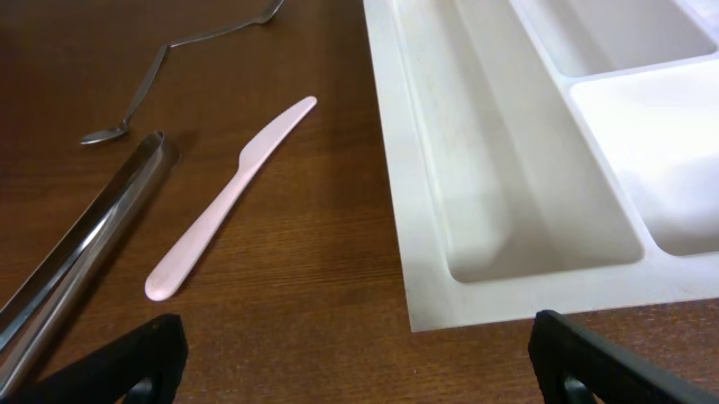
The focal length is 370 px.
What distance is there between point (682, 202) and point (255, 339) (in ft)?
0.793

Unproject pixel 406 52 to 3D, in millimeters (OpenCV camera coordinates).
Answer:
(36, -121, 291)

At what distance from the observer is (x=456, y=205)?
213 millimetres

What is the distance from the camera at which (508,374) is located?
167mm

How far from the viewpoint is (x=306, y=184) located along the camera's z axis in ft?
0.789

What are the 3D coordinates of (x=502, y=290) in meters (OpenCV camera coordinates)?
(0.057, 0.035, 0.146)

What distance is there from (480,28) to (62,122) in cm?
36.5

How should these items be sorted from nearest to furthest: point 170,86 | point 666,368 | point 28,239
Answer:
point 666,368, point 28,239, point 170,86

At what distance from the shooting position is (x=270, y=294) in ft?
0.672

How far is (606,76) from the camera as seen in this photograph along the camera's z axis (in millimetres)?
183

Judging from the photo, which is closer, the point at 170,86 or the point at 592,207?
the point at 592,207

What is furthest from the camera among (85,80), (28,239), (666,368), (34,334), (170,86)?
(85,80)

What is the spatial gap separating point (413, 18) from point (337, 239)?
213 millimetres

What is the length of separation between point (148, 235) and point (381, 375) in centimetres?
17.5

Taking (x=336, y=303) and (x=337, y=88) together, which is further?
(x=337, y=88)

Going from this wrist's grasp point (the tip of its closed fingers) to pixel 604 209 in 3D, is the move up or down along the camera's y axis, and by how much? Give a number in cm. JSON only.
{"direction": "up", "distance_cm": 3.1}

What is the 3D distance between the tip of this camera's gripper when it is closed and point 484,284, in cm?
7.5

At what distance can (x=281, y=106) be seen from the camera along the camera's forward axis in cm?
28.4

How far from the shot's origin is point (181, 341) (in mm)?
94

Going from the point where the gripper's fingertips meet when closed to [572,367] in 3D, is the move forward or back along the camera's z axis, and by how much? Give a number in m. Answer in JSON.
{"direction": "back", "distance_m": 0.017}

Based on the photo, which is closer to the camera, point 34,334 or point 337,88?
point 34,334

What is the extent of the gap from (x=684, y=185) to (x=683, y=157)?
20 millimetres

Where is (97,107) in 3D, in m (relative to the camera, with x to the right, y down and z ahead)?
(-0.236, -0.086, 0.323)

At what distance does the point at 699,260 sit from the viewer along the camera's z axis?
138 millimetres

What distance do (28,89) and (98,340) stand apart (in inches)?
11.88

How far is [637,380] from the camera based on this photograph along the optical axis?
61 mm

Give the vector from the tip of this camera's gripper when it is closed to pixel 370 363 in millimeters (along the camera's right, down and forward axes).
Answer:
(5, 45, 83)
